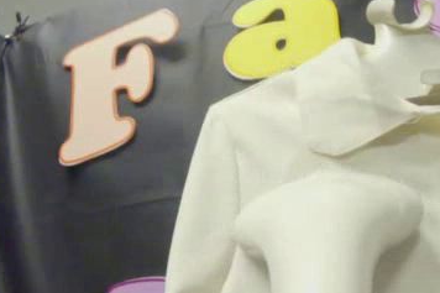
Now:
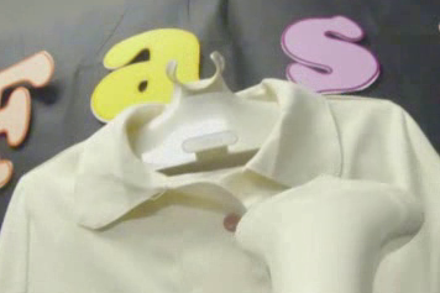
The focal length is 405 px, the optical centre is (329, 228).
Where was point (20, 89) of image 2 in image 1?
[139, 46]
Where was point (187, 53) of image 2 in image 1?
[326, 15]
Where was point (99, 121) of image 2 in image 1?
[238, 76]
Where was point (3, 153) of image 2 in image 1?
[122, 110]
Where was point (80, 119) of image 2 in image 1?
[213, 76]
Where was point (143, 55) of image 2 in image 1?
[277, 14]
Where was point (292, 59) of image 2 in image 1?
hidden
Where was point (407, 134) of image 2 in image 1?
out of view
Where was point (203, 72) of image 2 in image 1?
[341, 35]
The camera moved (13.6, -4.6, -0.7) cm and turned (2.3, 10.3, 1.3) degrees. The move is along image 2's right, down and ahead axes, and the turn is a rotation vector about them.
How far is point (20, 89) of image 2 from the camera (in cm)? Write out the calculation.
Same point in image 1: (139, 46)
Lens distortion: too large to triangulate
Estimated depth ≈ 61.2 cm
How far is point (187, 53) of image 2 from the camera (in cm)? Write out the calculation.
Same point in image 1: (326, 15)
Lens distortion: too large to triangulate
Estimated depth ≈ 72.1 cm
